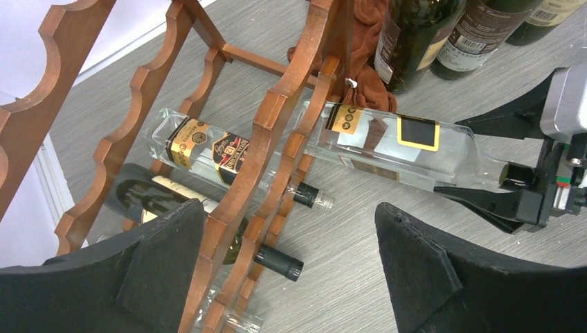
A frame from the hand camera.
gripper tip distance to the wine bottle at (421,21)	24.7 centimetres.
the brown cloth at (369,96) left-right relation to gripper	Right.
the wine rack at (74,21) left/right of gripper	Left.
